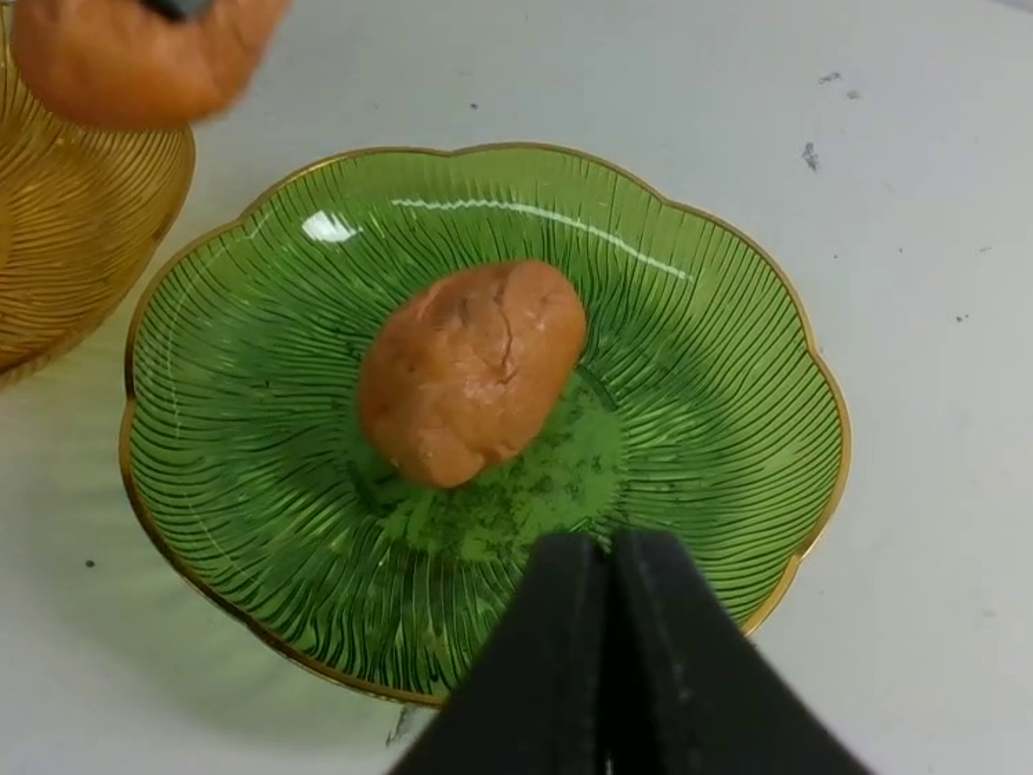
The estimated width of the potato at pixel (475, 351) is 6.3 cm.
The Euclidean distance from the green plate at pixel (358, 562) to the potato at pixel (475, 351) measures 8.2 cm.
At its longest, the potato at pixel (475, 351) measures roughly 9.1 cm.
